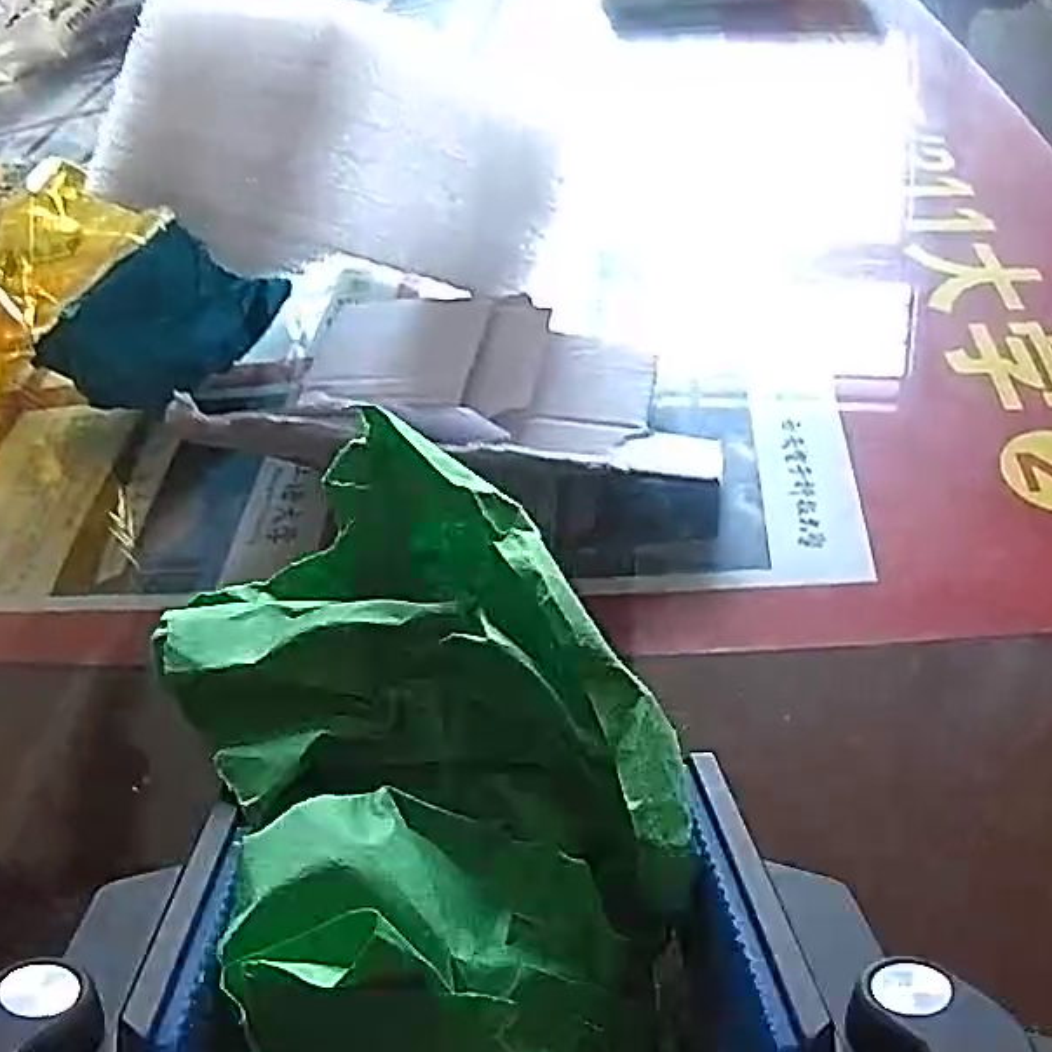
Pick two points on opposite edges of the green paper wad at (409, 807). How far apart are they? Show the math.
Real size ≈ 4.6 cm
Opposite edges: (241, 841), (686, 753)
Size in pixels = √((686 - 241)² + (841 - 753)²) = 454 px
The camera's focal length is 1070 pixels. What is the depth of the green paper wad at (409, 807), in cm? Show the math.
Depth = focal length × real size / size in pixels = 1070 × 4.6 / 454 = 10.8 cm
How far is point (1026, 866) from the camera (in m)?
0.131
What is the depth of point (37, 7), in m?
0.545
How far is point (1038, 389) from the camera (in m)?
0.205
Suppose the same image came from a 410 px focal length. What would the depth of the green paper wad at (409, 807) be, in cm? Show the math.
Depth = focal length × real size / size in pixels = 410 × 4.6 / 454 = 4.2 cm
